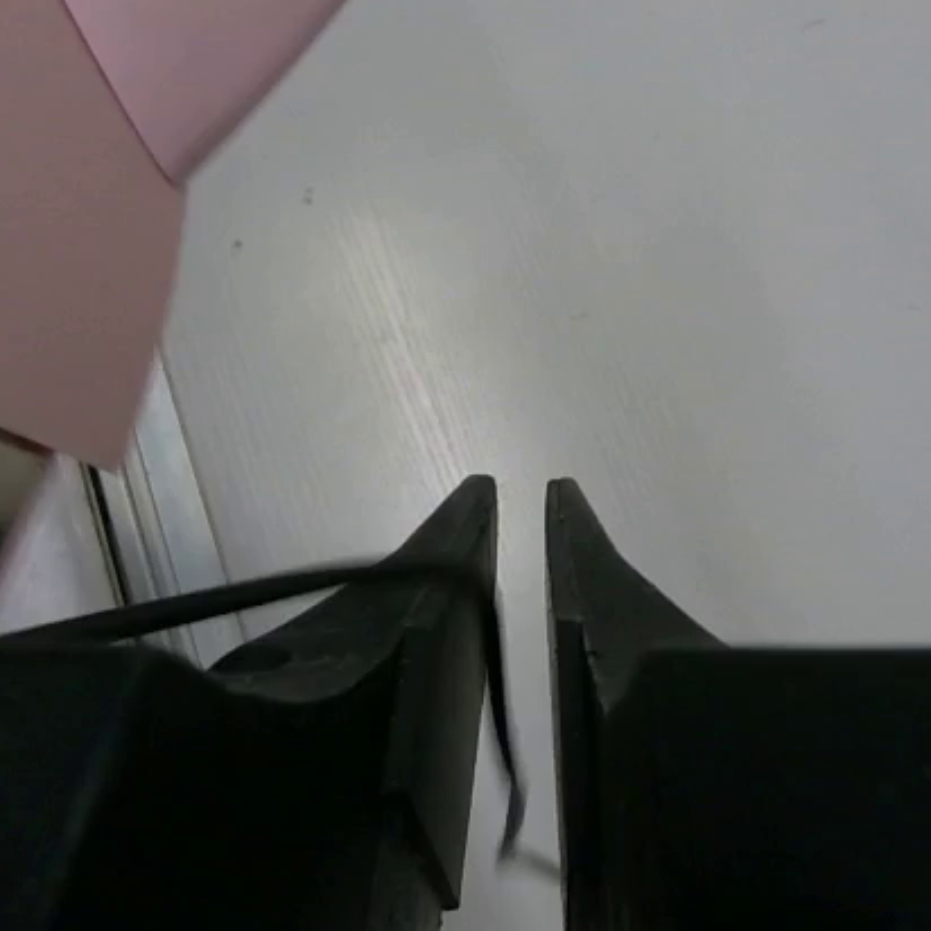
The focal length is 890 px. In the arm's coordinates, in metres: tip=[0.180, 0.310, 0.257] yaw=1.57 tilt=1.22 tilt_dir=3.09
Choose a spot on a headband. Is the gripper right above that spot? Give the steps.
Headband: pixel (16, 186)
Where the gripper would land: (476, 618)
Offset right in the picture ≈ -0.048 m
Offset up in the picture ≈ 0.007 m
Picture right, in the arm's axes = (cos(yaw), sin(yaw)) = (cos(1.57), sin(1.57)) = (0.001, 1.000)
Picture up, in the arm's axes = (-sin(yaw), cos(yaw)) = (-1.000, 0.001)
Move = offset right × picture right + offset up × picture up = -0.048 × (0.001, 1.000) + 0.007 × (-1.000, 0.001) = (-0.007, -0.048) m
Goal = tip + move = (0.180, 0.310) + (-0.007, -0.048) = (0.173, 0.262) m
Distance to move = √((-0.007)² + (-0.048)²) = 0.049 m
Lined up (within 0.02 m)? 0.049 ≥ 0.02, so no
